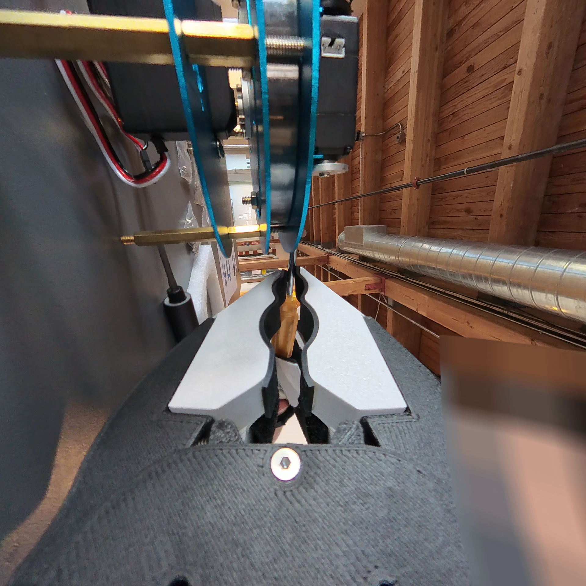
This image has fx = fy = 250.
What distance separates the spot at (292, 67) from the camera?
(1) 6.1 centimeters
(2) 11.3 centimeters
1
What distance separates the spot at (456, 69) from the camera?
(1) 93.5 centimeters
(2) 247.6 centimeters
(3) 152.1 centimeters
2
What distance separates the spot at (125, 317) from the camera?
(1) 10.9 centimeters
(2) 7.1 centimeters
1
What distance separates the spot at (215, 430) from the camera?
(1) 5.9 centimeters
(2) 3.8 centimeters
1
